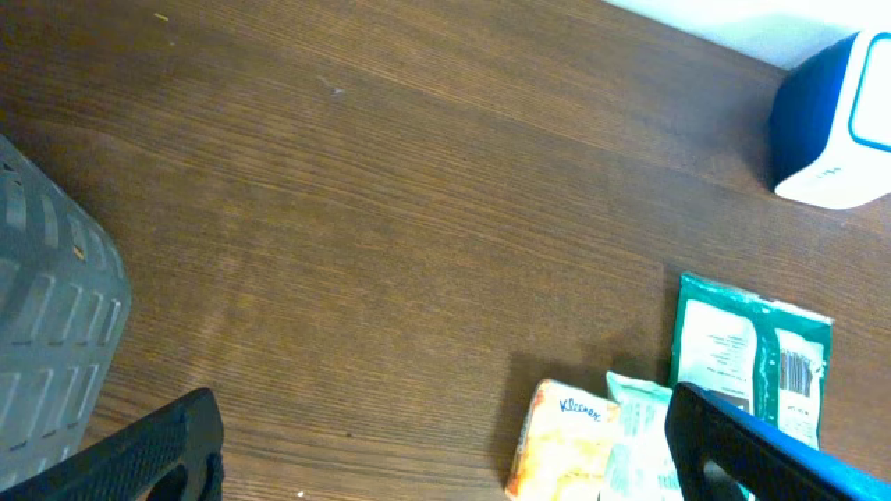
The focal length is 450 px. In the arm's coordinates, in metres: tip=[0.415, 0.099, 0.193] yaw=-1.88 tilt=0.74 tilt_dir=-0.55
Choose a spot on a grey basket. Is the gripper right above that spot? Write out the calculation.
Grey basket: pixel (63, 277)
Going straight down, the gripper lands at: (375, 384)
Gap right in the picture ≈ -0.135 m
Gap up in the picture ≈ 0.043 m
Picture right, in the arm's axes = (cos(yaw), sin(yaw)) = (cos(-1.88), sin(-1.88)) = (-0.304, -0.953)
Picture up, in the arm's axes = (-sin(yaw), cos(yaw)) = (0.953, -0.304)
Move = gap right × picture right + gap up × picture up = -0.135 × (-0.304, -0.953) + 0.043 × (0.953, -0.304) = (0.082, 0.116) m
New position = tip + move = (0.415, 0.099) + (0.082, 0.116) = (0.497, 0.215) m
Length of the move = √(0.082² + 0.116²) = 0.142 m
Lined up (within 0.02 m)? 0.142 ≥ 0.02, so no
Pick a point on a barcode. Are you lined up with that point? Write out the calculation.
Barcode: pixel (797, 376)
Going straight down, the gripper lands at: (375, 384)
Gap right in the picture ≈ 0.318 m
Gap up in the picture ≈ 0.007 m
Picture right, in the arm's axes = (cos(yaw), sin(yaw)) = (cos(-1.88), sin(-1.88)) = (-0.304, -0.953)
Picture up, in the arm's axes = (-sin(yaw), cos(yaw)) = (0.953, -0.304)
Move = gap right × picture right + gap up × picture up = 0.318 × (-0.304, -0.953) + 0.007 × (0.953, -0.304) = (-0.090, -0.305) m
New position = tip + move = (0.415, 0.099) + (-0.090, -0.305) = (0.325, -0.206) m
Length of the move = √((-0.090)² + (-0.305)²) = 0.318 m
Lined up (within 0.02 m)? 0.318 ≥ 0.02, so no
